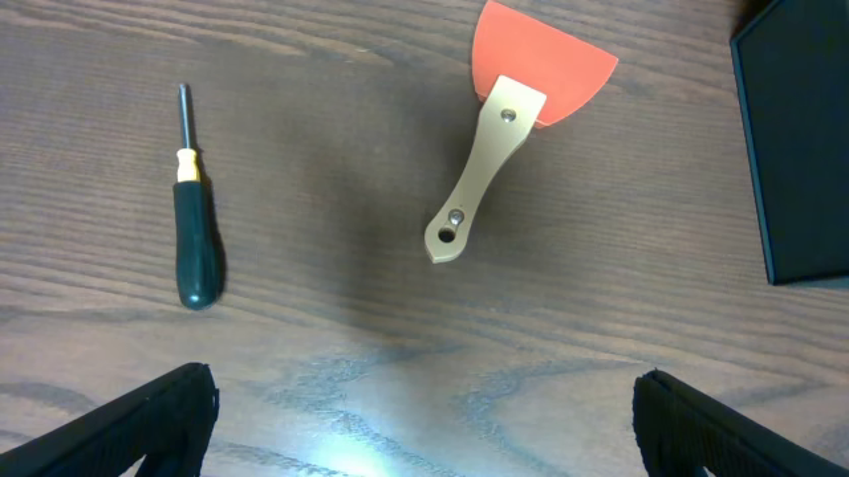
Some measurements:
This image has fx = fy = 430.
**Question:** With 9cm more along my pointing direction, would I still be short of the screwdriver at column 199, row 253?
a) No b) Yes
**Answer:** b

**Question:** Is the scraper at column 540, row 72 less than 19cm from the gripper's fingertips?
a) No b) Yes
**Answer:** a

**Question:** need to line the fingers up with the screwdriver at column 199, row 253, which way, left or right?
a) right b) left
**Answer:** b

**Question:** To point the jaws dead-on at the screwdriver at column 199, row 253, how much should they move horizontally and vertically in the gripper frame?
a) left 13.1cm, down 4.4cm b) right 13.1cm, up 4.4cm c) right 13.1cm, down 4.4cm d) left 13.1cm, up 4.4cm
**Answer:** a

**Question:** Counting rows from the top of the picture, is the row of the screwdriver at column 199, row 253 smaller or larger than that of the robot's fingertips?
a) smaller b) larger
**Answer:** a

